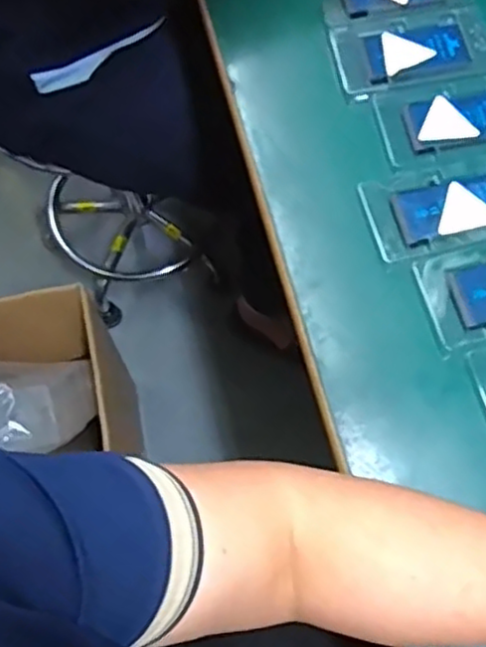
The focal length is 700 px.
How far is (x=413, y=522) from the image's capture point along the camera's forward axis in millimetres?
369

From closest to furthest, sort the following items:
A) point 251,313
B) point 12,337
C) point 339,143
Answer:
point 339,143, point 12,337, point 251,313

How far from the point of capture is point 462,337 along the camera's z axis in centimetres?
47.3

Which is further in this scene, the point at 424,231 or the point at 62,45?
the point at 62,45

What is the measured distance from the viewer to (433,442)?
17.79 inches

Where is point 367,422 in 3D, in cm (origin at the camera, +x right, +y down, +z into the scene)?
(8.4, 6.7, 46.6)

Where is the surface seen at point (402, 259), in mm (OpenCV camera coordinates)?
(115, -46, 502)

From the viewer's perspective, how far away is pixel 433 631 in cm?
35.7

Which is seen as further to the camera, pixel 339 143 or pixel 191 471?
pixel 339 143

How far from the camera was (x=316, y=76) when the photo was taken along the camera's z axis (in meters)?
0.576

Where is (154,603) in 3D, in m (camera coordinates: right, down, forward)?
(-0.038, 0.122, 0.305)

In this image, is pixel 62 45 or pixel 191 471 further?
pixel 62 45

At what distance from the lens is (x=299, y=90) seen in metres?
0.573

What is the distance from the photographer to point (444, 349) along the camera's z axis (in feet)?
1.549

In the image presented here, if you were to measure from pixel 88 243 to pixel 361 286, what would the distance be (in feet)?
3.232

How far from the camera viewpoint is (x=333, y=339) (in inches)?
19.18

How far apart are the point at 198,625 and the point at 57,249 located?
1.078 m

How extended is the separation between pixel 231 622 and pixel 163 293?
3.187 ft

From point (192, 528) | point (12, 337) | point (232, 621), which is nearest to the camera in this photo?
point (192, 528)

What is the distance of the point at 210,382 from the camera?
1330mm

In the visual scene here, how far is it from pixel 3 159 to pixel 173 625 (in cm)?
151.9

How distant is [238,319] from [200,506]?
3.143 feet

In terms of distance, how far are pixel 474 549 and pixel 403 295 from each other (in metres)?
0.192
